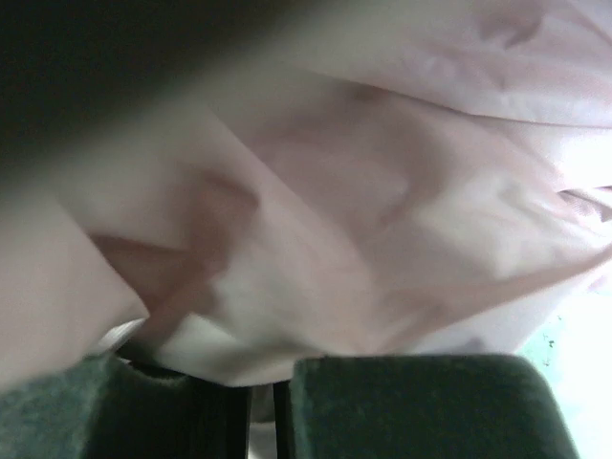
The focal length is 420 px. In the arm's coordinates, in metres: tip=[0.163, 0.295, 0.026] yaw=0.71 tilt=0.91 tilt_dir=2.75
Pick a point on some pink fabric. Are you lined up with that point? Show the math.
Pink fabric: at (364, 222)
Spot straight below the gripper: (261, 284)
Gap right in the image ≈ 0.040 m
Gap up in the image ≈ 0.024 m
Image right, in the arm's axes = (cos(yaw), sin(yaw)) = (cos(0.71), sin(0.71)) = (0.758, 0.652)
Image up, in the arm's axes = (-sin(yaw), cos(yaw)) = (-0.652, 0.758)
Move = gap right × image right + gap up × image up = 0.040 × (0.758, 0.652) + 0.024 × (-0.652, 0.758) = (0.015, 0.044) m
Goal = tip + move = (0.163, 0.295) + (0.015, 0.044) = (0.178, 0.339) m
Distance to move = √(0.015² + 0.044²) = 0.046 m
Lined up (within 0.02 m)? 0.046 ≥ 0.02, so no
